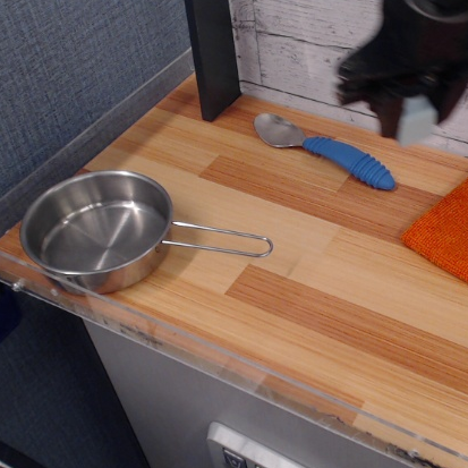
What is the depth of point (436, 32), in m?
0.34
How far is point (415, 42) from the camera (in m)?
0.35
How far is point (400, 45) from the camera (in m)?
0.37
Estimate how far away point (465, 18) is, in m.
0.33
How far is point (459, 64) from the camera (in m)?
0.39
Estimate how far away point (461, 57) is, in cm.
38.5
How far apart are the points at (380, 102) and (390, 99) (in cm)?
0.8
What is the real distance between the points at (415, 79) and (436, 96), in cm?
3.8
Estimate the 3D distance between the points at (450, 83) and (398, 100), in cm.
3.7
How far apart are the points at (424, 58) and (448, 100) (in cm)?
5.3
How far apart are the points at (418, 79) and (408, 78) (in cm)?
0.8
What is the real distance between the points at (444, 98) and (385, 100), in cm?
5.1
